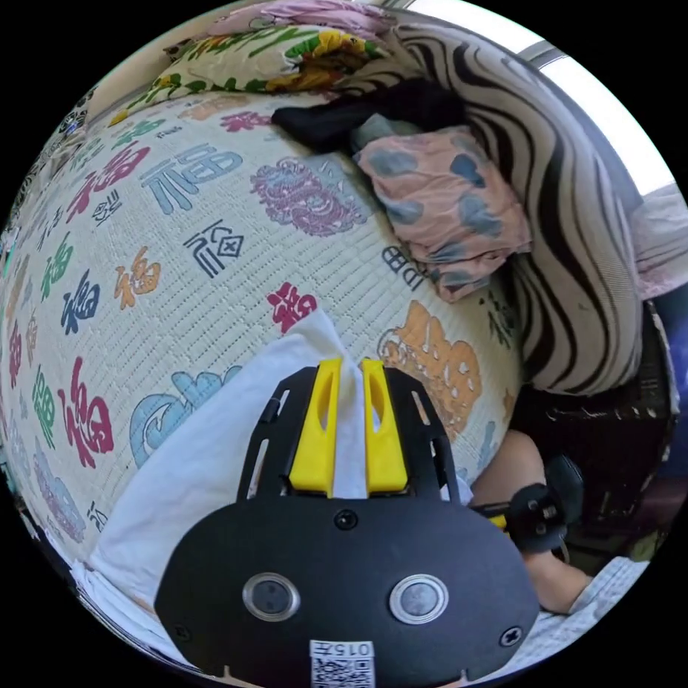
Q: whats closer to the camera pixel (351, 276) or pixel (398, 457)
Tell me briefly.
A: Looks like pixel (398, 457).
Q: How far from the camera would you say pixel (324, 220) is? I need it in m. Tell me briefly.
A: The depth is 0.237m.
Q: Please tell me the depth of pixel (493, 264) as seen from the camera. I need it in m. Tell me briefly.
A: It's 0.238m away.
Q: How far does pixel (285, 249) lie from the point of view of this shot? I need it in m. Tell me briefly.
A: That's 0.213m.
